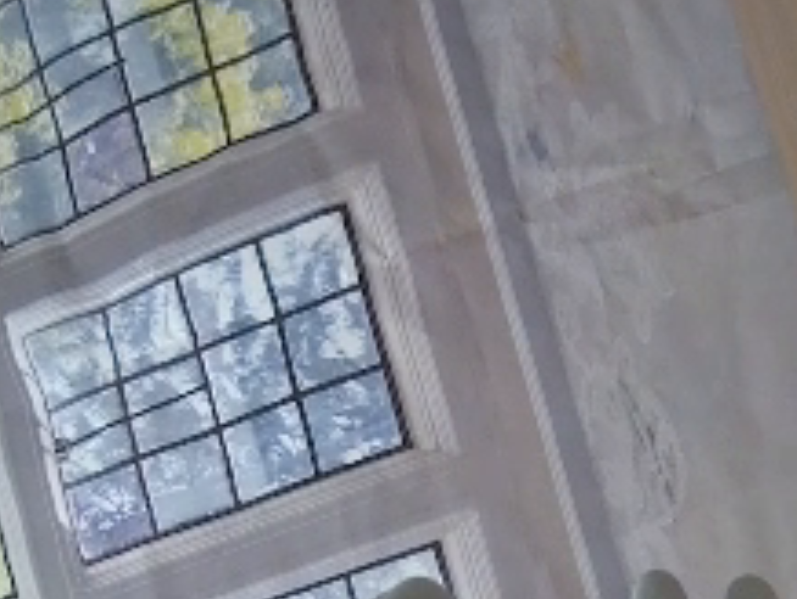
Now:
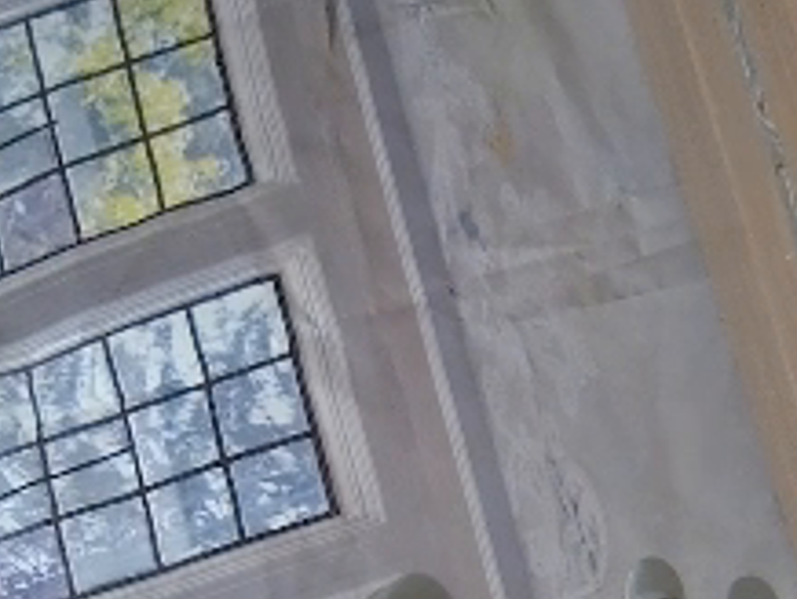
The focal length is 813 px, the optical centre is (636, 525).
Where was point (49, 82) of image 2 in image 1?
[117, 19]
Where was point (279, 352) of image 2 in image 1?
[349, 283]
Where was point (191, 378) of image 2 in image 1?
[262, 312]
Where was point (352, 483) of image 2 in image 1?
[425, 415]
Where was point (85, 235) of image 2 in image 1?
[155, 173]
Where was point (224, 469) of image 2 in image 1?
[298, 404]
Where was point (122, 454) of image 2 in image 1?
[197, 392]
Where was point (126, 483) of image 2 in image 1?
[202, 421]
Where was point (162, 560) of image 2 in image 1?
[239, 497]
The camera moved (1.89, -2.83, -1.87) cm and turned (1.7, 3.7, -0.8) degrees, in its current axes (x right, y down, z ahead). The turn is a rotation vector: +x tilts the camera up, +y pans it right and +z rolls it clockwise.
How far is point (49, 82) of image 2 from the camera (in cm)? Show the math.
In image 1: (117, 19)
Lens distortion: small, but non-square pixels can throw off triangulation
Estimated depth: about 60.1 cm
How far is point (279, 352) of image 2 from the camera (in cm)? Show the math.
In image 1: (349, 283)
Lens distortion: small, but non-square pixels can throw off triangulation
Estimated depth: about 57.9 cm
